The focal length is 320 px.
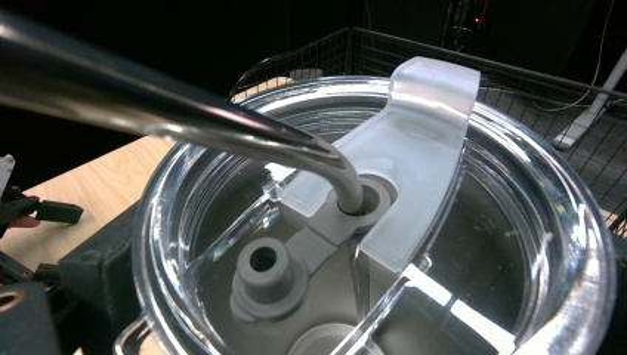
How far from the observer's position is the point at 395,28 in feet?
5.031

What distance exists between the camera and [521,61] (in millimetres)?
1557

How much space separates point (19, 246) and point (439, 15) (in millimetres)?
1647

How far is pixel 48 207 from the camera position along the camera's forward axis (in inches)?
14.22

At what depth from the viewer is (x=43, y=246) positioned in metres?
0.373

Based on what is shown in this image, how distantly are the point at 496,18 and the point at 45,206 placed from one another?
6.183 feet

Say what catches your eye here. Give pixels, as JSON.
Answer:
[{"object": "bent metal straw", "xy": [178, 107]}, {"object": "clear lid", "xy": [414, 222]}]

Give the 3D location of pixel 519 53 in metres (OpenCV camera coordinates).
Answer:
(1.002, -0.597, 1.545)

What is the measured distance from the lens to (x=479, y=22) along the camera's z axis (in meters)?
1.646

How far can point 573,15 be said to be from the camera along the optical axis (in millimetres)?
1314

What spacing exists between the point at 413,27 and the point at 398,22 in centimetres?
7.3

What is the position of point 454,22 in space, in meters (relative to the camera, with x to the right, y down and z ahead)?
(0.768, -0.836, 1.731)

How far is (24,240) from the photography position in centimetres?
38.0

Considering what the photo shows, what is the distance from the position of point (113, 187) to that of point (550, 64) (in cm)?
178.0

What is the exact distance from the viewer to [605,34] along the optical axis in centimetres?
149.1
